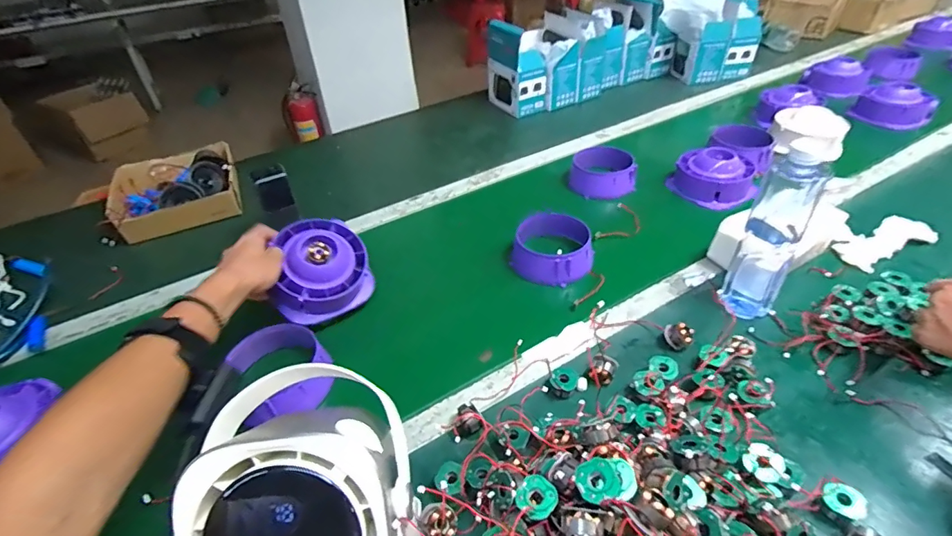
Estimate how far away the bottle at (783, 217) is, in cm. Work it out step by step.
Opposite edges: (814, 138), (735, 316)
Physical size ≈ 24.0 cm
Apparent size = √((814 − 735)² + (316 − 138)²) = 195 px
Focal length ≈ 470 px
Distance = focal length × physical size ÷ apparent size = 470 × 24.0 ÷ 195 = 57.8 cm
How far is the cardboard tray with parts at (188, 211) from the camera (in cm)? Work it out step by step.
Opposite edges: (104, 210), (237, 176)
Physical size ≈ 25.9 cm
Apparent size = √((237 − 104)² + (210 − 176)²) = 137 px
Distance = focal length × physical size ÷ apparent size = 470 × 25.9 ÷ 137 = 88.9 cm
